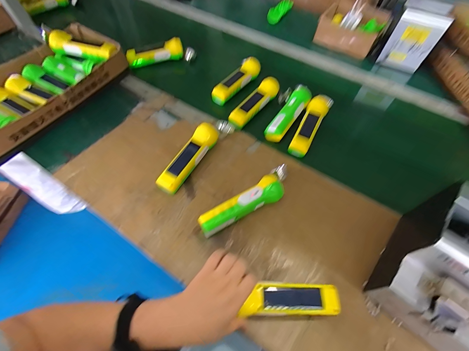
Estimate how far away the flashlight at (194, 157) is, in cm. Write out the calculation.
Edges: (223, 120), (159, 187)
Actual size ≈ 20.3 cm
Size in pixels = √((223 - 159)² + (187 - 120)²) = 93 px
Focal length ≈ 230 px
Distance = focal length × actual size / size in pixels = 230 × 20.3 / 93 = 50.2 cm
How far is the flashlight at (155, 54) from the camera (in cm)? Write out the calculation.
Edges: (128, 61), (183, 46)
Actual size ≈ 17.5 cm
Size in pixels = √((183 - 128)² + (61 - 46)²) = 57 px
Distance = focal length × actual size / size in pixels = 230 × 17.5 / 57 = 70.6 cm
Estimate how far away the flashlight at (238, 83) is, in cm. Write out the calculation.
Edges: (213, 102), (258, 60)
Actual size ≈ 17.3 cm
Size in pixels = √((258 - 213)² + (102 - 60)²) = 62 px
Distance = focal length × actual size / size in pixels = 230 × 17.3 / 62 = 64.2 cm
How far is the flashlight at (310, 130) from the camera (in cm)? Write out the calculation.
Edges: (325, 95), (293, 155)
Actual size ≈ 16.8 cm
Size in pixels = √((325 - 293)² + (155 - 95)²) = 68 px
Distance = focal length × actual size / size in pixels = 230 × 16.8 / 68 = 56.8 cm
